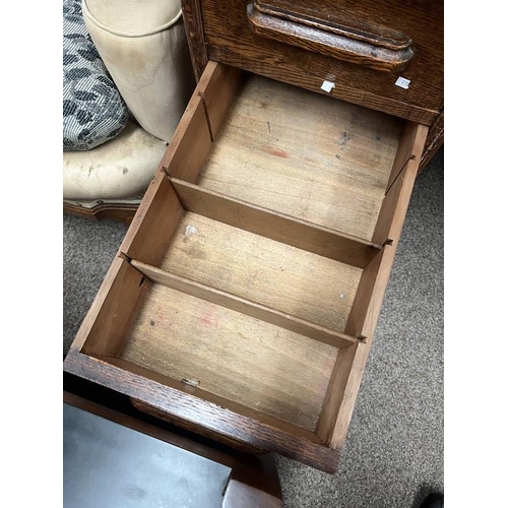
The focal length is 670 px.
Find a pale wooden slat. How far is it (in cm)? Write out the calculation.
Pixel: (369, 306)
Endpoints: (329, 443), (421, 126)
Apparent size = √((421 − 329)² + (443 − 126)²) = 330 px
Physical size ≈ 37.0 cm
Distance from the camera = focal length × physical size / apparent size = 670 × 37.0 / 330 = 75.1 cm
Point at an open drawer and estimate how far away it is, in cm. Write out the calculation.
Pixel: (256, 266)
Endpoints: (192, 428), (323, 96)
Apparent size = √((323 − 192)² + (428 − 96)²) = 357 px
Physical size ≈ 44.7 cm
Distance from the camera = focal length × physical size / apparent size = 670 × 44.7 / 357 = 83.9 cm
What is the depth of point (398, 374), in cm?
117.2
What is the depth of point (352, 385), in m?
0.71
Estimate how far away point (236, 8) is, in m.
0.73
